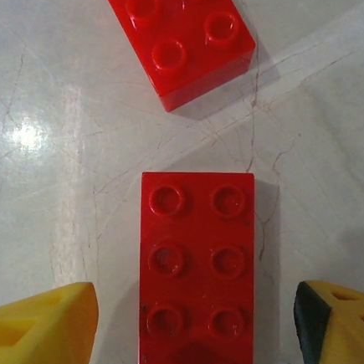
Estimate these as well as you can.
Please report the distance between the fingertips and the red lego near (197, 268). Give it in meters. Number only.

0.010

